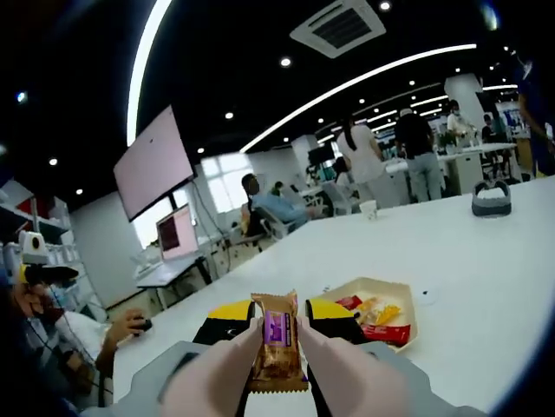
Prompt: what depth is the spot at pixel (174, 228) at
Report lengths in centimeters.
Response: 81.1 cm

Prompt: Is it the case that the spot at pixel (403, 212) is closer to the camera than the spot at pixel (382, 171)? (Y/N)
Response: Y

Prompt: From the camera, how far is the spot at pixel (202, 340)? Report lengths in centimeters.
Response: 6.1 cm

